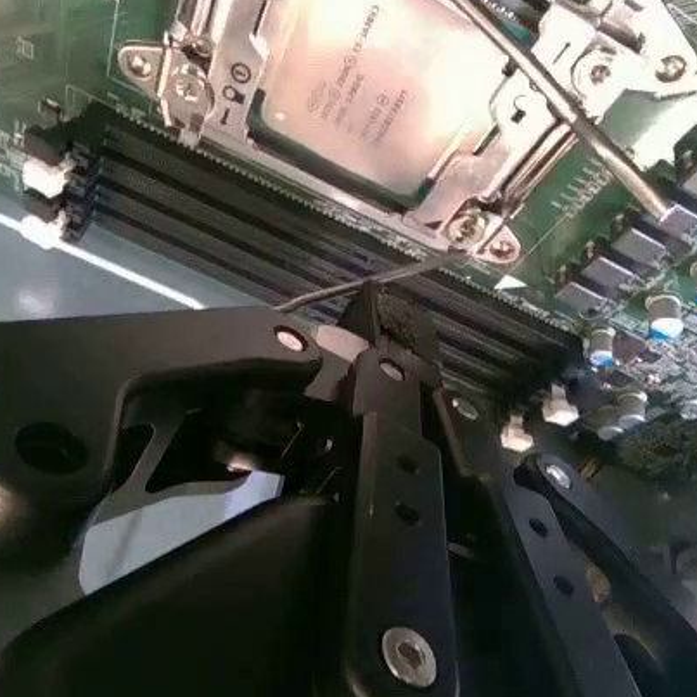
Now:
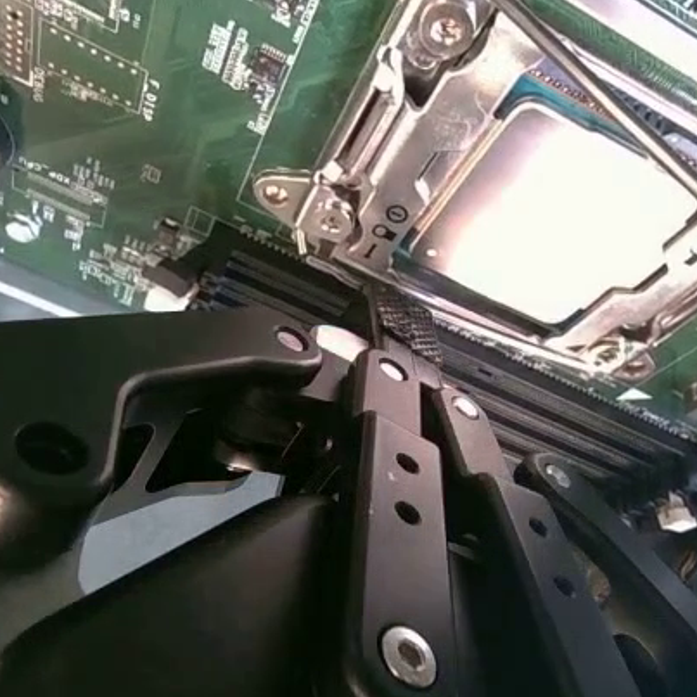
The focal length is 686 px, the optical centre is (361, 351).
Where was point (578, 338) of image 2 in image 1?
[434, 211]
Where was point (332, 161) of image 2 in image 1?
[176, 20]
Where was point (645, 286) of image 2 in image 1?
[483, 149]
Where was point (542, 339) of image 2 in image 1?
[402, 216]
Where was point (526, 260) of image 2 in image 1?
[368, 120]
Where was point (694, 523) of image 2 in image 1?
[576, 414]
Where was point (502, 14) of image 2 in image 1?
out of view
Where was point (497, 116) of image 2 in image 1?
out of view
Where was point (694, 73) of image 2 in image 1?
out of view
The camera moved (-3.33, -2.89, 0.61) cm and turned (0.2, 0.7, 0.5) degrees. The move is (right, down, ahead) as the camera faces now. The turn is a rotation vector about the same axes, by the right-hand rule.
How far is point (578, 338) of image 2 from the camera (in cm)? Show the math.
In image 1: (434, 211)
Lens distortion: small
With the camera's turn undone = (434, 211) rotated by (-0.2, -0.7, -0.5) degrees = (424, 213)
Disparity in x = 424 − 578 = -154 px
Pixels from centre = 424 − 361 = 63 px
Depth = (focal length × move right − pixels from centre × move ahead) ÷ disparity = (686 × (-3.33) − 63 × 0.61) ÷ (-154) = (-2284.38 − 38.43) ÷ (-154) = -2322.81 ÷ (-154) = 15.1 cm
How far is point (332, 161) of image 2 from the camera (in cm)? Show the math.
In image 1: (176, 20)
Lens distortion: small
With the camera's turn undone = (176, 20) rotated by (-0.2, -0.7, -0.5) degrees = (164, 23)
Disparity in x = 164 − 332 = -168 px
Pixels from centre = 164 − 361 = -197 px
Depth = (focal length × move right − pixels from centre × move ahead) ÷ disparity = (686 × (-3.33) − (-197) × 0.61) ÷ (-168) = (-2284.38 − (-120.17)) ÷ (-168) = -2164.21 ÷ (-168) = 12.9 cm
